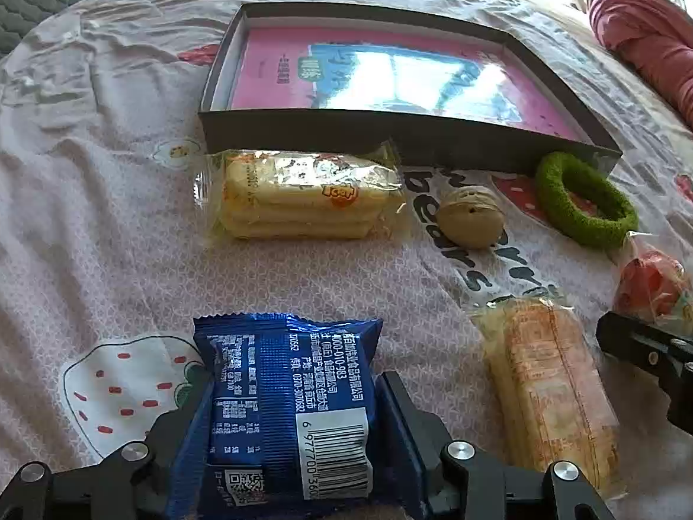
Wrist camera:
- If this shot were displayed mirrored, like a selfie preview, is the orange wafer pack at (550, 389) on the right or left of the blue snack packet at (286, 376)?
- left
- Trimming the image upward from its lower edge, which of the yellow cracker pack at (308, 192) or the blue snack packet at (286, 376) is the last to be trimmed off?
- the yellow cracker pack
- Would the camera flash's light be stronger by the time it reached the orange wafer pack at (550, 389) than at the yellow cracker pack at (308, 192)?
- yes
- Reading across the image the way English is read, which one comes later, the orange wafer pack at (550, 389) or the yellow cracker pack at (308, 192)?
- the orange wafer pack
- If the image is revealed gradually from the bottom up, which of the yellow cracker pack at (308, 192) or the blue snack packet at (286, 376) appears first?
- the blue snack packet
